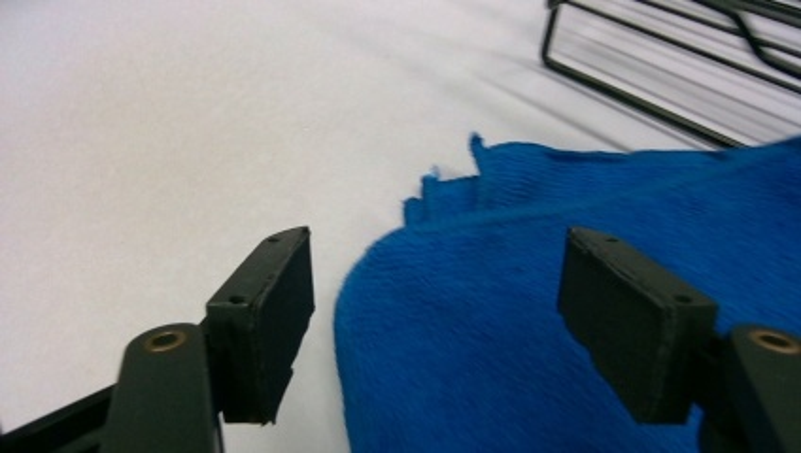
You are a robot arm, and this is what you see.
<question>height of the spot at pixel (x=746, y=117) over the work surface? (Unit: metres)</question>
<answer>0.000</answer>
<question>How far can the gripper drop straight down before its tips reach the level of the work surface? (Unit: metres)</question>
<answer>0.034</answer>
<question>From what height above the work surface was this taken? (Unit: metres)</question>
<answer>0.134</answer>
